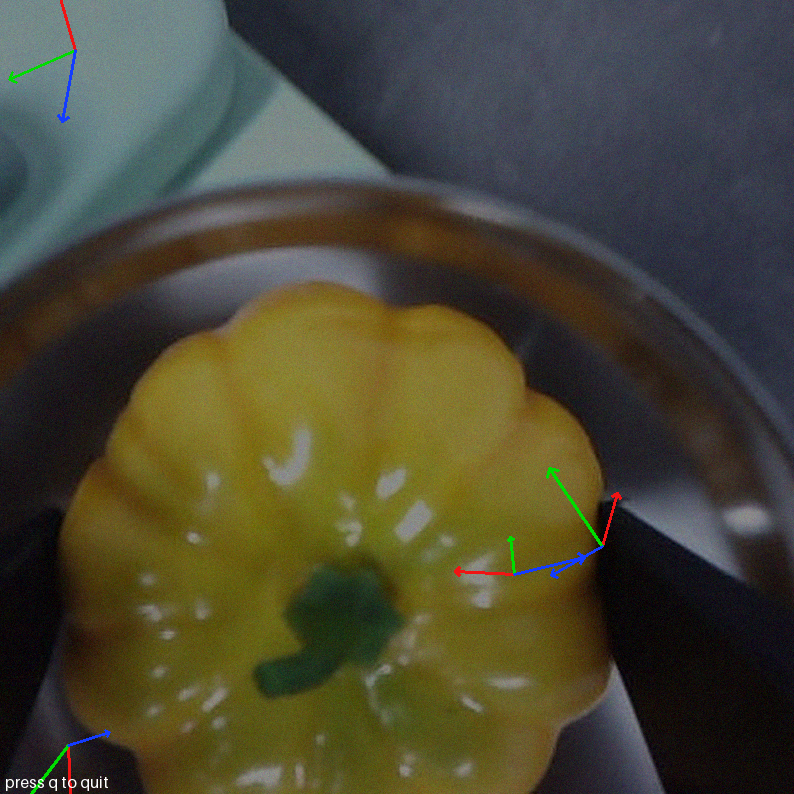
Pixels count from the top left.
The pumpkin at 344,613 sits 4.2 inches from the camera.
